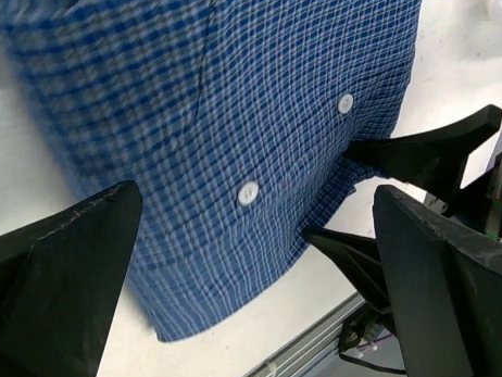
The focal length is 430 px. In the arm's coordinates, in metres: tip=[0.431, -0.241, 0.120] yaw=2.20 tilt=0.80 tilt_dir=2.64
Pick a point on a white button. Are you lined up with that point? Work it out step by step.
White button: pixel (248, 195)
Spot straight below the gripper: (181, 141)
Gap right in the image: about 0.038 m
Gap up in the image: about -0.052 m
Image right, in the arm's axes = (cos(yaw), sin(yaw)) = (cos(2.20), sin(2.20)) = (-0.589, 0.808)
Image up, in the arm's axes = (-sin(yaw), cos(yaw)) = (-0.808, -0.589)
Move = gap right * image right + gap up * image up = 0.038 * (-0.589, 0.808) + (-0.052) * (-0.808, -0.589) = (0.020, 0.061) m
Goal = tip + move = (0.431, -0.241) + (0.020, 0.061) = (0.451, -0.180) m
Length of the move = sqrt(0.020^2 + 0.061^2) = 0.064 m
Lined up (within 0.02 m)? 0.064 >= 0.02, so no
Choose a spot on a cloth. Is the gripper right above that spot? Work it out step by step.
Cloth: pixel (189, 40)
Spot straight below the gripper: (181, 141)
Gap right in the image: about 0.006 m
Gap up in the image: about 0.042 m
Image right, in the arm's axes = (cos(yaw), sin(yaw)) = (cos(2.20), sin(2.20)) = (-0.589, 0.808)
Image up, in the arm's axes = (-sin(yaw), cos(yaw)) = (-0.808, -0.589)
Move = gap right * image right + gap up * image up = 0.006 * (-0.589, 0.808) + 0.042 * (-0.808, -0.589) = (-0.037, -0.020) m
Goal = tip + move = (0.431, -0.241) + (-0.037, -0.020) = (0.394, -0.261) m
Length of the move = sqrt((-0.037)^2 + (-0.020)^2) = 0.042 m
Lined up (within 0.02 m)? 0.042 >= 0.02, so no
